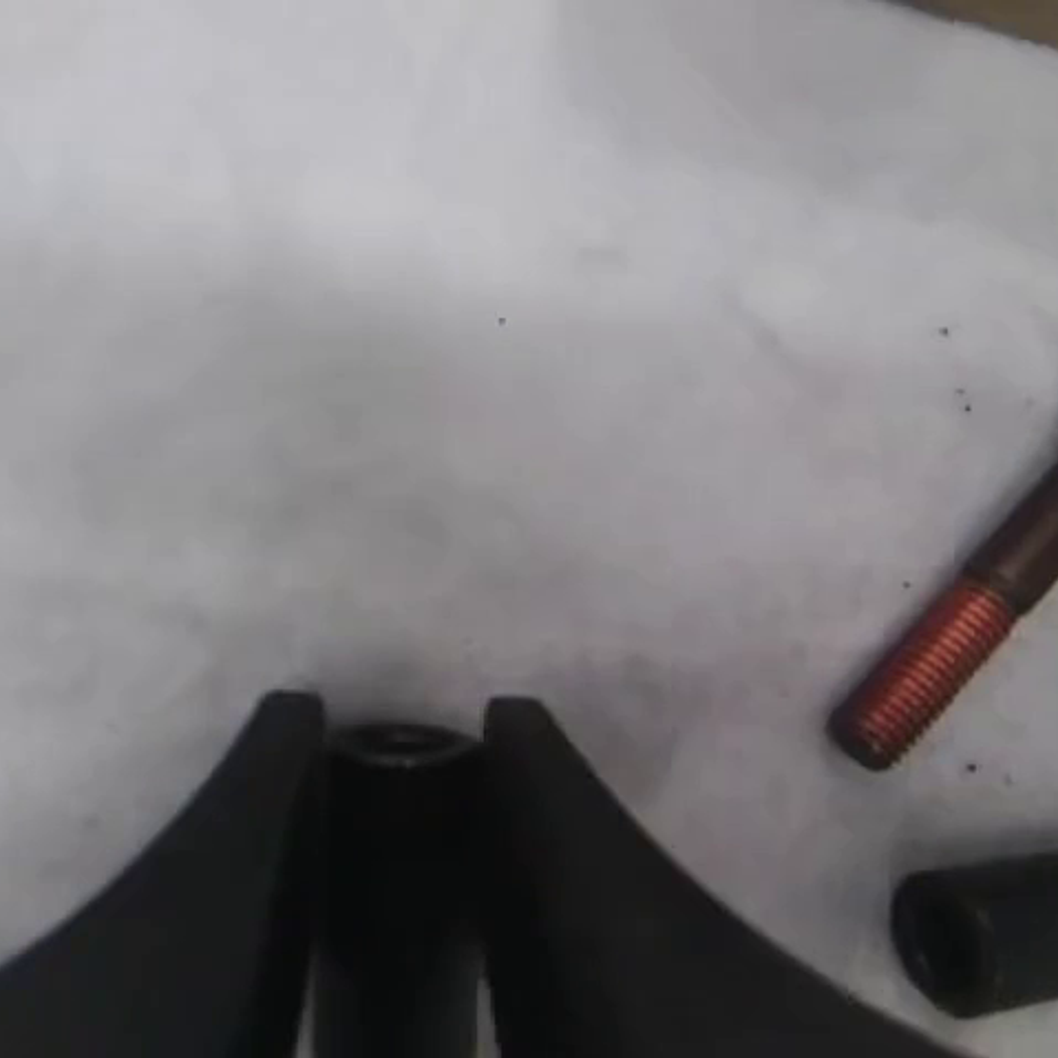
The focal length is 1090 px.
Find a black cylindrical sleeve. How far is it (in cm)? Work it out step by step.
Position in the image: (394, 886)
Edges: (326, 890), (480, 895)
Size in the image = √((480 − 326)² + (895 − 890)²) = 154 px
Real size ≈ 1.5 cm
Distance = focal length × real size / size in the image = 1090 × 1.5 / 154 = 10.6 cm
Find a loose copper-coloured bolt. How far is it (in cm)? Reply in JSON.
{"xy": [986, 621], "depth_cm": 14.2}
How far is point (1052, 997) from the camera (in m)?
0.14
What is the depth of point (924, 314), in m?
0.15
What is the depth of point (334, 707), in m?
0.13
